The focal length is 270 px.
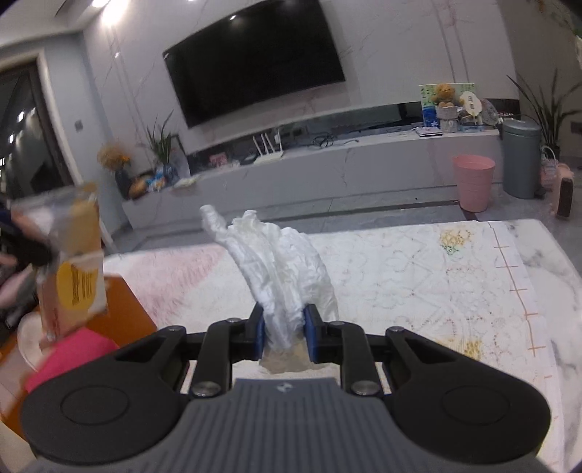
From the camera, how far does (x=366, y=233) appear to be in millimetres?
446

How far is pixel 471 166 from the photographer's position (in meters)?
1.034

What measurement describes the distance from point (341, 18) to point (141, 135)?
1.876m

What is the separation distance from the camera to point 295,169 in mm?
1577

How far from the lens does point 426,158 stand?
1.295 meters

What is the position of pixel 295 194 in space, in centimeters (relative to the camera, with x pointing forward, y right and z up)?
(167.3, 5.1, 31.6)

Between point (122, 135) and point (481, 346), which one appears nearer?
point (481, 346)

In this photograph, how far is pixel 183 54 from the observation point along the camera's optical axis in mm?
1436

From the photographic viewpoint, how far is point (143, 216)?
2.218 m

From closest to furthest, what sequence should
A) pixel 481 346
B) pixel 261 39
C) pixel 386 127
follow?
pixel 481 346, pixel 261 39, pixel 386 127

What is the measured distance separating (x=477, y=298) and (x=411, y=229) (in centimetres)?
18.3

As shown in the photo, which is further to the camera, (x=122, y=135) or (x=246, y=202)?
(x=122, y=135)

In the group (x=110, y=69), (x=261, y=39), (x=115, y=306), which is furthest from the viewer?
(x=110, y=69)

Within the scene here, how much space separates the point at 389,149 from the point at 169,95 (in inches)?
65.74

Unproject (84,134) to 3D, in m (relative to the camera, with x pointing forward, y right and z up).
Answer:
(1.935, -1.971, 1.086)

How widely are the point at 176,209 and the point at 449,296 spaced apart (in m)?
2.093

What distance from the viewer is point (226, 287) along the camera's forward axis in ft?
1.418

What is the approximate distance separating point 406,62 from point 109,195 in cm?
275.5

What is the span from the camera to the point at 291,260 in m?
0.142

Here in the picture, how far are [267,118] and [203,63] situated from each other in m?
0.600

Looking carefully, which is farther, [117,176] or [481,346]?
[117,176]

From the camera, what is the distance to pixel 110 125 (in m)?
2.071

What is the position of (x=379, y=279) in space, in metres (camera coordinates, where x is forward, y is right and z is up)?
(0.346, 0.123, -0.045)
